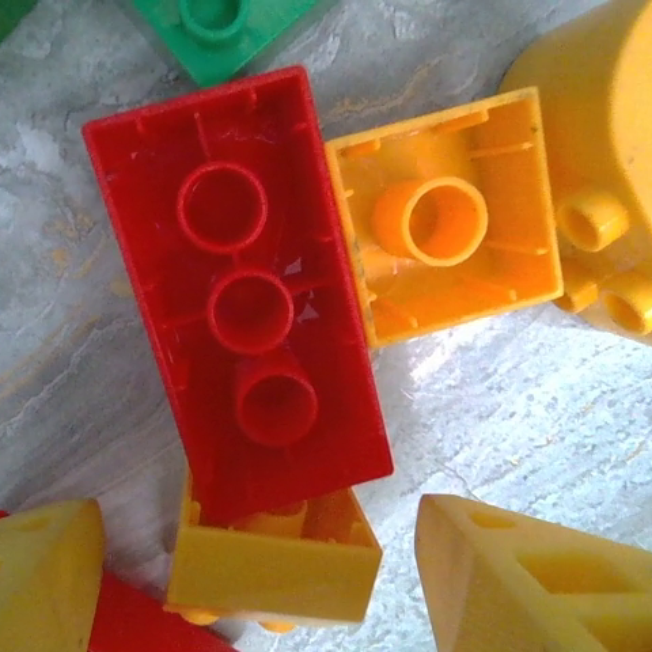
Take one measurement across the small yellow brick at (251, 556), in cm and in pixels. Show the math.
Real size: about 3.2 cm
Edge pixels: (174, 552), (379, 564)
Size in the image = sqrt((379 - 174)^2 + (564 - 552)^2) = 205 px
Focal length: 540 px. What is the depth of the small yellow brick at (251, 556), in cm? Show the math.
Distance from the camera = focal length * real size / size in the image = 540 * 3.2 / 205 = 8.4 cm
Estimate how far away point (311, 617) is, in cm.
8.3
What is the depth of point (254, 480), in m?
0.09
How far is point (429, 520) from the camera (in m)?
0.09
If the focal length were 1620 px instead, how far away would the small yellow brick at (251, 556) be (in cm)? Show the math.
Distance from the camera = focal length * real size / size in the image = 1620 * 3.2 / 205 = 25.3 cm
